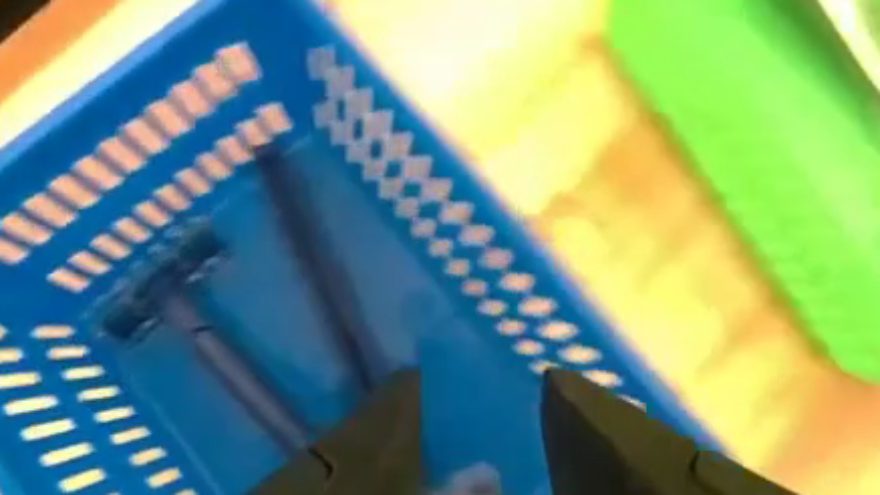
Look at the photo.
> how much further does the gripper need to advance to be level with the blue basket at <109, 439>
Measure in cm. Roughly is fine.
4 cm
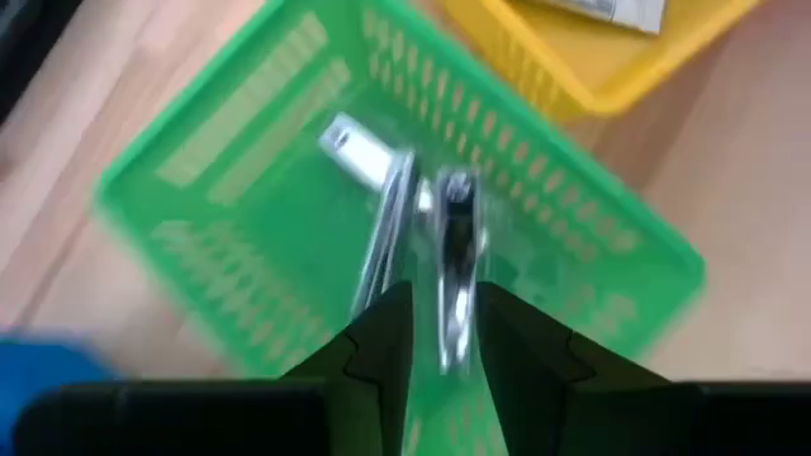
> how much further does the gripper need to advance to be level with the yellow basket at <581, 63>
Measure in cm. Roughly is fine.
9 cm
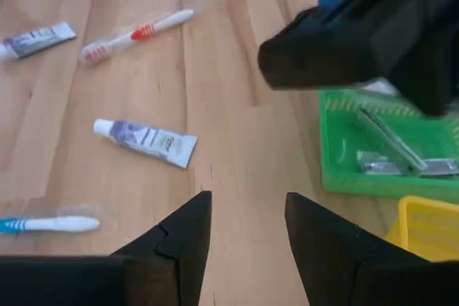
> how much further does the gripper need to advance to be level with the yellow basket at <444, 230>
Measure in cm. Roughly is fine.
7 cm
